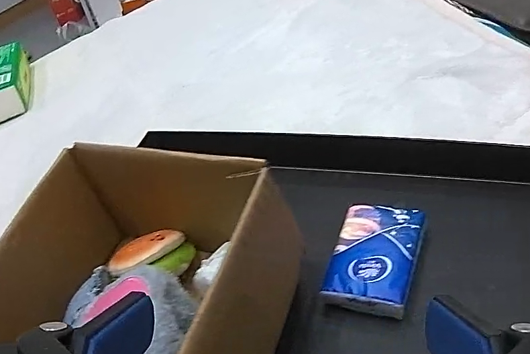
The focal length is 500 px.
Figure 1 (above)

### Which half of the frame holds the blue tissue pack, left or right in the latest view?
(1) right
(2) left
1

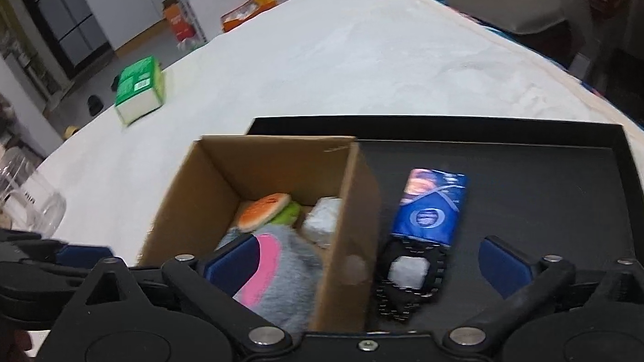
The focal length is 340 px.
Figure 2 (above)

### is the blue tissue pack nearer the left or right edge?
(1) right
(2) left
1

